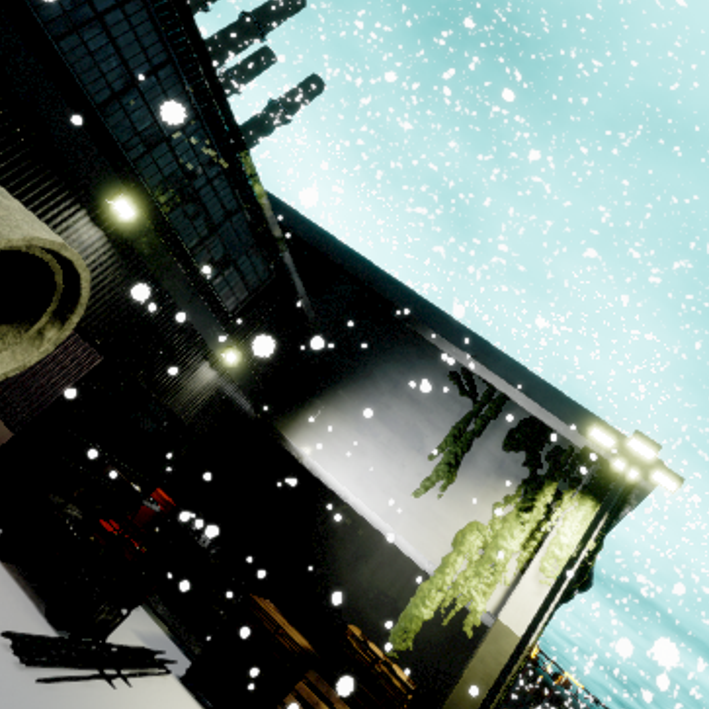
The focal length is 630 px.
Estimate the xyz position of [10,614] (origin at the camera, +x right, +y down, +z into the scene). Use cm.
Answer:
(-510, 381, 1157)

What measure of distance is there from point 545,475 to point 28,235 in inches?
641

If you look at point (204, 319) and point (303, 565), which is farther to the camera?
point (303, 565)

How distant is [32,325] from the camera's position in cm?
453

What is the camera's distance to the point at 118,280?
12.2m

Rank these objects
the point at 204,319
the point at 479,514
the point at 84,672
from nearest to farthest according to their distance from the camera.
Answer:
the point at 84,672
the point at 204,319
the point at 479,514

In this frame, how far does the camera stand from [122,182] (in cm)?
1084

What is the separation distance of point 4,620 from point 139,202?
6651 millimetres

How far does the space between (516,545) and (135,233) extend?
483 inches

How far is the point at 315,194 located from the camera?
5.57 meters

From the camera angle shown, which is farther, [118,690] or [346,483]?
[346,483]

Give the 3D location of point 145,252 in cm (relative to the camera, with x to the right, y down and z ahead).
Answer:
(-375, -199, 1225)

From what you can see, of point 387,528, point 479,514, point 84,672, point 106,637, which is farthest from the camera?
point 387,528

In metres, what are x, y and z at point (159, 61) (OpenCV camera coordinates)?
(-3.06, -4.70, 9.96)

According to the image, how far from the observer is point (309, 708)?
47.5 feet

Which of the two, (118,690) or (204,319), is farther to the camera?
(204,319)

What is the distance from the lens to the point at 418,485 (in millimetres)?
18518

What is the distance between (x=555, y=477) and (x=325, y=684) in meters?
7.72

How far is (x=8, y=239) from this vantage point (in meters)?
3.83

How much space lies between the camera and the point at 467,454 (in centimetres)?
1864

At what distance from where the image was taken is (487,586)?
17106 mm

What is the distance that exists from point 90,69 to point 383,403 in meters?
12.7

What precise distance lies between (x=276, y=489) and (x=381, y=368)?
618cm
